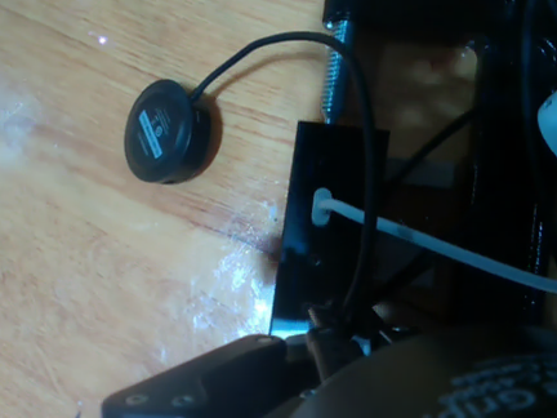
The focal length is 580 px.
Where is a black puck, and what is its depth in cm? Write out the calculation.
Position in the image: (169, 125)
Endpoints: (168, 80), (168, 182)
Apparent span = 182 - 80 = 102 px
Real span ≈ 5.8 cm
Depth = focal length * real span / apparent span = 580 * 5.8 / 102 = 33.0 cm
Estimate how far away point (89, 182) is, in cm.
36.8
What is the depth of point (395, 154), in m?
0.34
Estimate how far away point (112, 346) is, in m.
0.36
